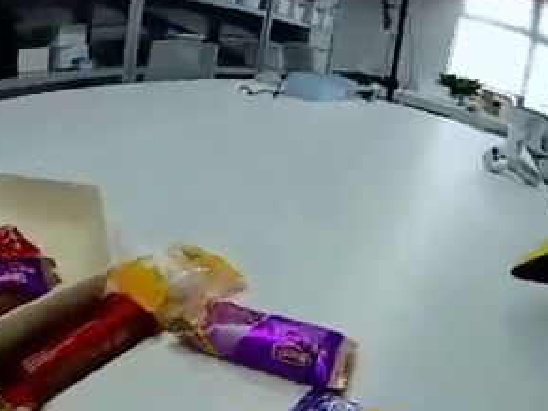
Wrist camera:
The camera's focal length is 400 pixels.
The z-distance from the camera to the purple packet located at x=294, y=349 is 17.7 centimeters.
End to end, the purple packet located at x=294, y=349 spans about 7.7 centimeters.
